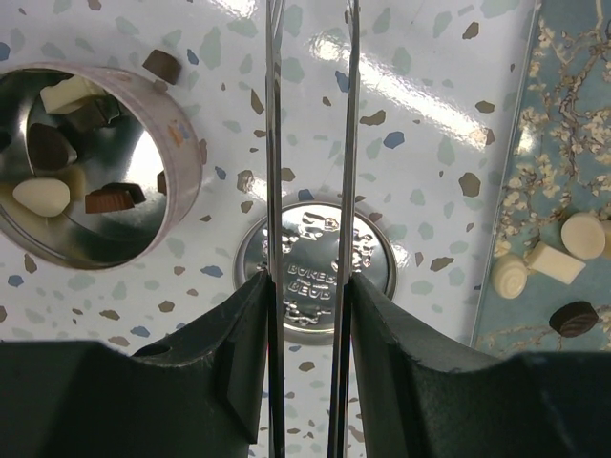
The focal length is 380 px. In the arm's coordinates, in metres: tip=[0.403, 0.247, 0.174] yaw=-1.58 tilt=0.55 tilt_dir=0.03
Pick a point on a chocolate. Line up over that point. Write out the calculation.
Chocolate: at (576, 319)
Where the gripper would land: (316, 192)
Gap right in the picture ≈ 0.219 m
Gap up in the picture ≈ -0.103 m
Picture right, in the arm's axes = (cos(yaw), sin(yaw)) = (cos(-1.58), sin(-1.58)) = (-0.009, -1.000)
Picture up, in the arm's axes = (-sin(yaw), cos(yaw)) = (1.000, -0.009)
Move = gap right * picture right + gap up * picture up = 0.219 * (-0.009, -1.000) + (-0.103) * (1.000, -0.009) = (-0.105, -0.218) m
Target = tip + move = (0.403, 0.247) + (-0.105, -0.218) = (0.298, 0.029) m
Length of the move = sqrt((-0.105)^2 + (-0.218)^2) = 0.242 m
Already lined up (within 0.02 m)? 0.242 >= 0.02, so no
